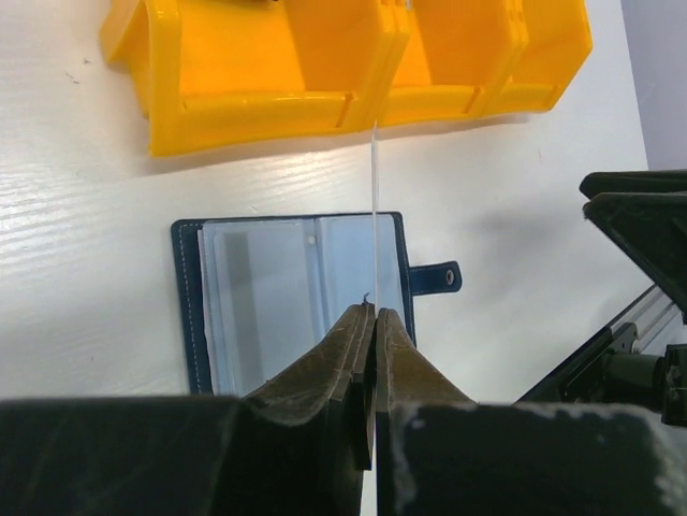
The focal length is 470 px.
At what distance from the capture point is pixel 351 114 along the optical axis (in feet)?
0.868

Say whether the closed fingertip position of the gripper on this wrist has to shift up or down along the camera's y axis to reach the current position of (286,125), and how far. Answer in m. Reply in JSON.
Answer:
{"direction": "up", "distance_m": 0.087}

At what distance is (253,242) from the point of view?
0.869 feet

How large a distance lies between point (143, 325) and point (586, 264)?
1.523 feet

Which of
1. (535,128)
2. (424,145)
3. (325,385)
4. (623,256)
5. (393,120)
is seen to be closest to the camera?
(325,385)

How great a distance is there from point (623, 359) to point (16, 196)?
53.7 cm

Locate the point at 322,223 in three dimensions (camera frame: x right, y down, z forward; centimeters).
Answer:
(-1.2, -2.2, 29.1)

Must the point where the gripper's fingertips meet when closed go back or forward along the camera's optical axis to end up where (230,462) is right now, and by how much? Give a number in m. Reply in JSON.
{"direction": "back", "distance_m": 0.114}

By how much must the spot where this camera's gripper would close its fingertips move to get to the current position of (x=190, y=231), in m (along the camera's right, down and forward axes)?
(-0.089, -0.032, 0.099)

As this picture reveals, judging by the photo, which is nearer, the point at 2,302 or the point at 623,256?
the point at 2,302

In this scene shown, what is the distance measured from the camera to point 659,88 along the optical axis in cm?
62.8

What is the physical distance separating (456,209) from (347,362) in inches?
12.00

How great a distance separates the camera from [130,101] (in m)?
0.238

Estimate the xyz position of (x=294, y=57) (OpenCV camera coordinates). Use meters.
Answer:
(-0.029, -0.122, 0.290)

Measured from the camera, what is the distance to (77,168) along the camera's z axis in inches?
8.78

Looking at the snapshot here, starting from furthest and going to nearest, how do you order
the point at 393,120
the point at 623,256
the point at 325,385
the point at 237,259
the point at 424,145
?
the point at 623,256
the point at 424,145
the point at 393,120
the point at 237,259
the point at 325,385

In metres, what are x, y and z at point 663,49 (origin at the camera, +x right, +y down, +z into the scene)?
(0.453, -0.295, 0.612)

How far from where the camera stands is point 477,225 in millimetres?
393

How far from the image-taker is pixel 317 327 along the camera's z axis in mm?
285

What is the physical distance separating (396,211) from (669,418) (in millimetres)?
343

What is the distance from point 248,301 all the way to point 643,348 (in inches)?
22.36

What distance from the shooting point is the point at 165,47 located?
17.9 centimetres

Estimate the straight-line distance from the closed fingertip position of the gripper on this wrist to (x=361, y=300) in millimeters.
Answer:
157

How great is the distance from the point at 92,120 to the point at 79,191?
0.034m

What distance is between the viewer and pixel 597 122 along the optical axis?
0.547 metres

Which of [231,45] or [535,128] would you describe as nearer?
[231,45]

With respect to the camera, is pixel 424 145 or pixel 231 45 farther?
pixel 424 145
